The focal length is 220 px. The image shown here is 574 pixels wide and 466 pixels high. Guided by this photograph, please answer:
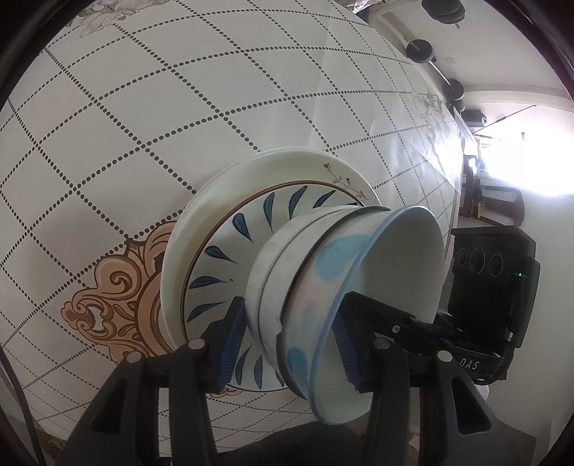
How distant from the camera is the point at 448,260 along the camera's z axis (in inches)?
16.38

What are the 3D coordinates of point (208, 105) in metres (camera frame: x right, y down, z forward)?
(-0.060, -0.104, 0.133)

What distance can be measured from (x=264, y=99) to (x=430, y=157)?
29.4cm

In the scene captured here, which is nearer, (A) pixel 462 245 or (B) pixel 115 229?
(B) pixel 115 229

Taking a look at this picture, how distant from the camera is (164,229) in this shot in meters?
0.141

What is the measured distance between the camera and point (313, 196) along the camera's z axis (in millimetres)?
154

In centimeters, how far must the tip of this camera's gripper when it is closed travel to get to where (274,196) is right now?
6.5

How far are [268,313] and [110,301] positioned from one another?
0.132m

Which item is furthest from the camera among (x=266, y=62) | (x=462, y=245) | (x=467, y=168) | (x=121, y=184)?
(x=467, y=168)

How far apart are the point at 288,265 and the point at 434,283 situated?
118 mm

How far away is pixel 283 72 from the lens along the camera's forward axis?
0.152 m

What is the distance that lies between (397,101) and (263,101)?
0.665ft

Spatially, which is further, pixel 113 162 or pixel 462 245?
pixel 462 245

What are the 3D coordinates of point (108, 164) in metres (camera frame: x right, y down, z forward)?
(-0.126, -0.055, 0.108)

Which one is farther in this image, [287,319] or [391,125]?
[391,125]

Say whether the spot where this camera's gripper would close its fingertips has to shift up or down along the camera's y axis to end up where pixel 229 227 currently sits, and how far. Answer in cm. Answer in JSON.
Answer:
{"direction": "up", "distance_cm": 4.4}

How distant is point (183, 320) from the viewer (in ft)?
0.379

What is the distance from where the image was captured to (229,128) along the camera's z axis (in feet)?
0.479

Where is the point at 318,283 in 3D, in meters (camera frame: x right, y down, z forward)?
(0.013, 0.017, 0.094)

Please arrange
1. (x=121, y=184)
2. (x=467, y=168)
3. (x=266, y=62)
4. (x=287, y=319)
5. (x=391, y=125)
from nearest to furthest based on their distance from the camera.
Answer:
(x=287, y=319)
(x=121, y=184)
(x=266, y=62)
(x=391, y=125)
(x=467, y=168)

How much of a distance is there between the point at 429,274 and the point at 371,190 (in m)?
0.085

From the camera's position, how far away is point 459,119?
349mm

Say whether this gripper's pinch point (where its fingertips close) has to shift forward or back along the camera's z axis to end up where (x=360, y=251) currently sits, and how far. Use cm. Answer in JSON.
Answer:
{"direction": "back", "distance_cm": 4.1}

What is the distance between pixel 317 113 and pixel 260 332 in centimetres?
18.7

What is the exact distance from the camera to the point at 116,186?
0.378 feet

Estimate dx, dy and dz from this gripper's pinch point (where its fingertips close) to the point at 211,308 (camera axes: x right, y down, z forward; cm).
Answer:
(-5.4, 1.0, 1.2)

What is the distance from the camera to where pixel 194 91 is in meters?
0.124
